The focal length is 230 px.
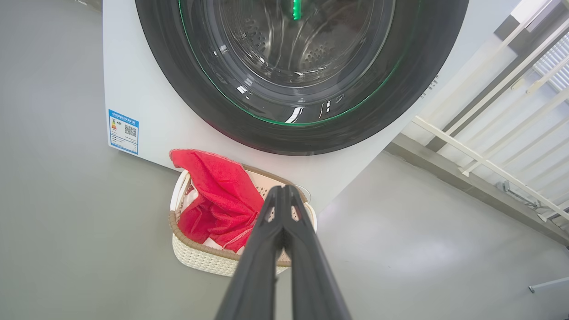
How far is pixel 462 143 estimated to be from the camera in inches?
60.51

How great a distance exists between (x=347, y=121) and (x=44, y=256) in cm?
60.0

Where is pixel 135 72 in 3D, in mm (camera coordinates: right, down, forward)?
(-293, -173, 424)

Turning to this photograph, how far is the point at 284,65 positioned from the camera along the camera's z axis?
0.447 meters

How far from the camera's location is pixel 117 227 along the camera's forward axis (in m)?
0.455

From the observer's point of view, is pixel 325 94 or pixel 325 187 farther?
pixel 325 187

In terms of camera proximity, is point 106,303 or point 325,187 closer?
point 106,303

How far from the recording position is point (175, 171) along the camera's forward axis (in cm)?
61.1

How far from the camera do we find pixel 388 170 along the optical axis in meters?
1.232

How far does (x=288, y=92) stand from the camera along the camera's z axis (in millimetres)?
459

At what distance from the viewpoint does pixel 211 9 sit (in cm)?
36.7

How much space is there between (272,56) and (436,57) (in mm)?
284

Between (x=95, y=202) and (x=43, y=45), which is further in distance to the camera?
(x=43, y=45)

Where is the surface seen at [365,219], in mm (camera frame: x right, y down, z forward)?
(303, 224, 838)

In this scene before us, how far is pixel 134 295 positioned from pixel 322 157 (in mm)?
460

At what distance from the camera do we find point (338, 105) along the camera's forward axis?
0.426 metres

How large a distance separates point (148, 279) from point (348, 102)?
50.6cm
